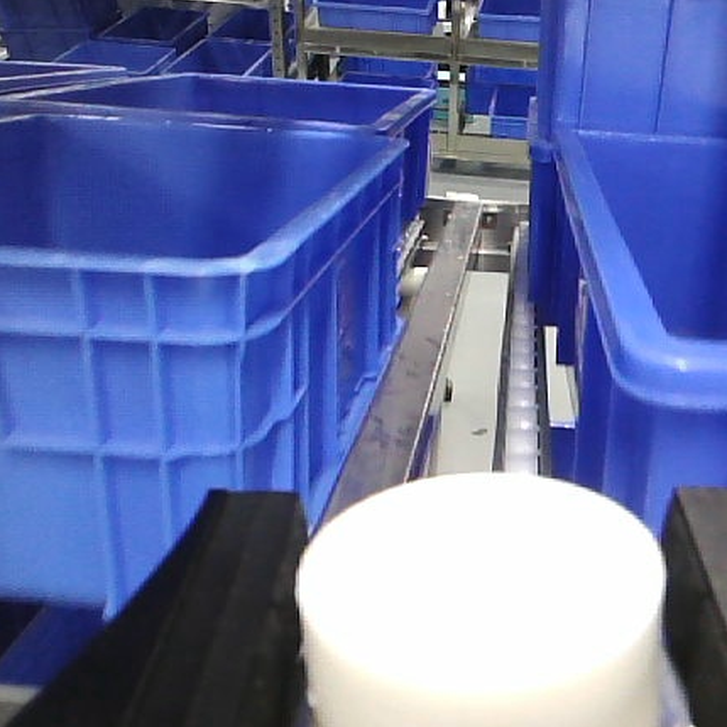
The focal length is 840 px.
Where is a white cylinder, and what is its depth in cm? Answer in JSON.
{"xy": [481, 609], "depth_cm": 8.9}
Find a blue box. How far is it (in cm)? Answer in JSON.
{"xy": [169, 323], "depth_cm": 31.2}
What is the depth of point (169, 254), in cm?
73.5
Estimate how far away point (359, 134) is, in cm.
69.6
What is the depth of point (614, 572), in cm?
9.6
